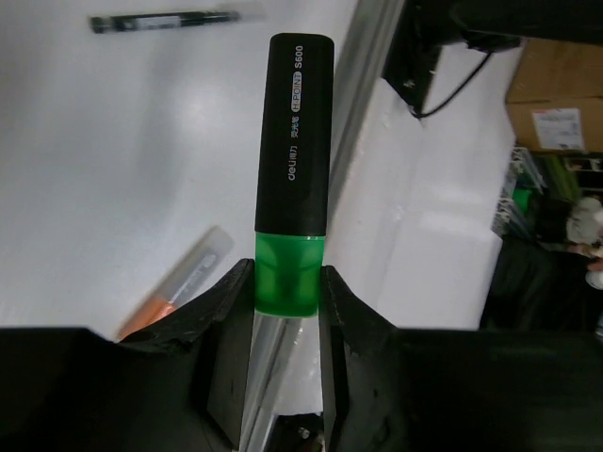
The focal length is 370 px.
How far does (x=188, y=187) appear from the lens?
0.975 feet

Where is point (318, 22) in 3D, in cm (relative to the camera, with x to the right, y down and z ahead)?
(1.7, -20.5, 36.3)

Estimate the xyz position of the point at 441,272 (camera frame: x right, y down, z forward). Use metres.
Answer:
(0.248, 0.077, 0.654)

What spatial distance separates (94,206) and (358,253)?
0.305 meters

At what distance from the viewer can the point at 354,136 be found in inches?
16.84

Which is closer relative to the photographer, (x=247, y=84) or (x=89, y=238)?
(x=89, y=238)

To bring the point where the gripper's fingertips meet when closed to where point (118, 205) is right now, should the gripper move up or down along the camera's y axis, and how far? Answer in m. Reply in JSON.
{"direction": "up", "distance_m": 0.033}

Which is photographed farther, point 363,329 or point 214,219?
point 214,219

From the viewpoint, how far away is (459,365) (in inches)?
1.27

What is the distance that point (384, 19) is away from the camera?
0.433 m

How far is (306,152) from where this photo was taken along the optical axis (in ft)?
0.451

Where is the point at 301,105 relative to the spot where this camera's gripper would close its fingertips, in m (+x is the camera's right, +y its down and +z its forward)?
(0.006, -0.062, -0.013)

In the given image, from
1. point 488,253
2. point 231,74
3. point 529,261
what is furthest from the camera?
point 529,261

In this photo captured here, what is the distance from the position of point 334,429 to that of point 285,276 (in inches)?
2.86

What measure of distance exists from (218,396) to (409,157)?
1.602ft

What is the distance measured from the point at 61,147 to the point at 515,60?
2.681 feet

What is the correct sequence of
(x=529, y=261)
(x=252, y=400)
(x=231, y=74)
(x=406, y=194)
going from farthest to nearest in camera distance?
(x=529, y=261) > (x=406, y=194) > (x=252, y=400) > (x=231, y=74)

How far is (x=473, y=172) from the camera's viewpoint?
0.675 m

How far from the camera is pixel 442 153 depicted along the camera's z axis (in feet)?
1.909

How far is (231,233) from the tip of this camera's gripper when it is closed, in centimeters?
19.2

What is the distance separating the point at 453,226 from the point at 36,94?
61.8 cm

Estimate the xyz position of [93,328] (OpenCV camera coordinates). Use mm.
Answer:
(-149, 71, 264)

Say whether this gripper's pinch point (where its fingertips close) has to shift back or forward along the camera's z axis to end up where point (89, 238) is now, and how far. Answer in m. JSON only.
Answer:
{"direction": "forward", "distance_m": 0.103}

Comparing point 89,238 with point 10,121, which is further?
point 89,238

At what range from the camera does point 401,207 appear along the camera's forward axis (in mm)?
521

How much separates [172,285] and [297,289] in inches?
7.27

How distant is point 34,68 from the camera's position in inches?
8.51
